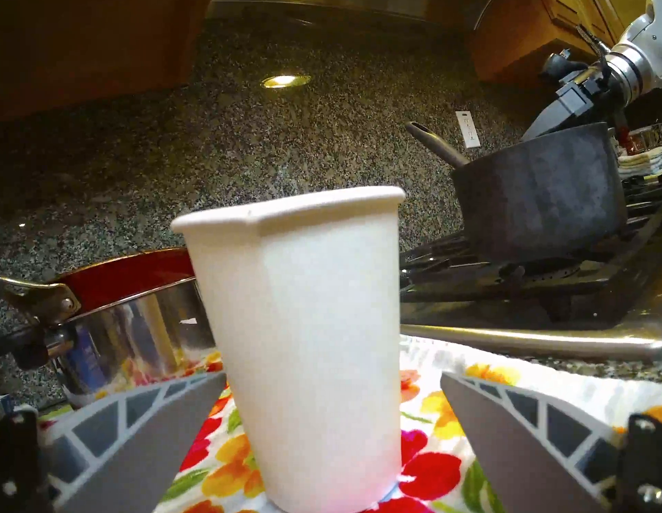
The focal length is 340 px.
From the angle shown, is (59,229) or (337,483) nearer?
(337,483)

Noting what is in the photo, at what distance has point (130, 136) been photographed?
53.5 centimetres

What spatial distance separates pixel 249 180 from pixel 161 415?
0.595 metres

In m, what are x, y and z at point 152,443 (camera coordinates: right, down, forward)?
(-0.043, 0.044, 0.071)

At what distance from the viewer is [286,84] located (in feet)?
2.274

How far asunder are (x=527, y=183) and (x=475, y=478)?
0.224m

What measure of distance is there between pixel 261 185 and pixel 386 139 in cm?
34.8

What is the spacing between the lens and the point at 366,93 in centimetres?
79.7

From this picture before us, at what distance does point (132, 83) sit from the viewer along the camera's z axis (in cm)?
52.1

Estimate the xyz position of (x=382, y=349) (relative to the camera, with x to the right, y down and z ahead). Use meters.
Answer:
(0.015, 0.026, 0.093)

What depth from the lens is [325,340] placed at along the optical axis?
0.083 m

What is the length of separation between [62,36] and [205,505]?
1.769 feet

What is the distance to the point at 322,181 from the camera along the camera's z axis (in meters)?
0.709

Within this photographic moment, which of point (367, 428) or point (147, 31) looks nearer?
point (367, 428)

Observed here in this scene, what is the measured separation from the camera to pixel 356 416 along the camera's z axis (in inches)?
3.56

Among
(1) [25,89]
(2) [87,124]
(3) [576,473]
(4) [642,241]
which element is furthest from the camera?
(2) [87,124]

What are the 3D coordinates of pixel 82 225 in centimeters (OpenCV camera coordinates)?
(-38.9, -5.3, 48.5)

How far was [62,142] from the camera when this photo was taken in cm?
48.2

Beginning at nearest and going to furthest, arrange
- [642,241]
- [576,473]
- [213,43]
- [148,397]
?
[576,473] < [148,397] < [642,241] < [213,43]

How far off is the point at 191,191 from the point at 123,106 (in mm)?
188

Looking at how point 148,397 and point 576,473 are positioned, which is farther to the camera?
point 148,397

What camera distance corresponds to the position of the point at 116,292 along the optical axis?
0.252 metres

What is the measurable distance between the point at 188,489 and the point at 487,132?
3.815 feet
